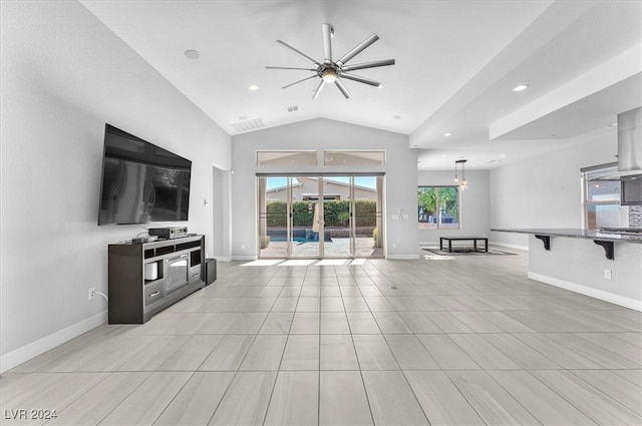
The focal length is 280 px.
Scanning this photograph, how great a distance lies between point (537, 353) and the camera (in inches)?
91.8

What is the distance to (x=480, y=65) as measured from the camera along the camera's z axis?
4.08 meters

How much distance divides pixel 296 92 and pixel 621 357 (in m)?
5.78

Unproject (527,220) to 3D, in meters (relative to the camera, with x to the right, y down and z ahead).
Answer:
(6.80, 0.23, 9.40)

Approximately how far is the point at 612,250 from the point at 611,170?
459 cm

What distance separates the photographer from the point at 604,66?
3381 mm

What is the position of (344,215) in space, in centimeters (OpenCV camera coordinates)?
(66, 6, 793)

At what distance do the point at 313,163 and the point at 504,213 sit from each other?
7.63 meters

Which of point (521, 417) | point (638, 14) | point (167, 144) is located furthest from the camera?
point (167, 144)

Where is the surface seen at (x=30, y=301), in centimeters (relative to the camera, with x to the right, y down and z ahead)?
(-239, 73, 235)

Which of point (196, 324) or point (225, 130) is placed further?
point (225, 130)

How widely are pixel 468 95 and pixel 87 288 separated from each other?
567cm

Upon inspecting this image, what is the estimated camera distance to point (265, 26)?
3600mm

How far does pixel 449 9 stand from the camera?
315 cm

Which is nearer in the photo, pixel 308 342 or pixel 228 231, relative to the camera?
pixel 308 342

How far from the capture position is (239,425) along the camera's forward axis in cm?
154

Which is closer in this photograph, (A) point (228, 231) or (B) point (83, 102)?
(B) point (83, 102)

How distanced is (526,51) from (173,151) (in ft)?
16.6

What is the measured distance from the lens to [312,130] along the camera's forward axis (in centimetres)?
765

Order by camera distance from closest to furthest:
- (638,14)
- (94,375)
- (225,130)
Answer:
(94,375) < (638,14) < (225,130)

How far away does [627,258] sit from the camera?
3.54 metres

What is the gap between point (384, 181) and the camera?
7754mm

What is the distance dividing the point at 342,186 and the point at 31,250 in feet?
20.8
